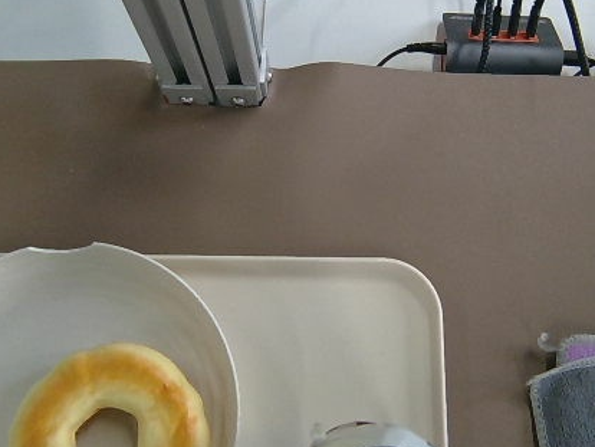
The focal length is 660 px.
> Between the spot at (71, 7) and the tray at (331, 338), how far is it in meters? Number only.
0.395
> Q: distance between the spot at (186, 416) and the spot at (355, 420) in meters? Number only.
0.095
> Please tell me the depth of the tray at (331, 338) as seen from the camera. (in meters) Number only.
0.392
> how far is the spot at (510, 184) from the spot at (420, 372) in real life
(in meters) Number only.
0.132
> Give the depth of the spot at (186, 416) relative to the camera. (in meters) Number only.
0.355
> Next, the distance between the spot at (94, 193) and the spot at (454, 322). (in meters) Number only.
0.238
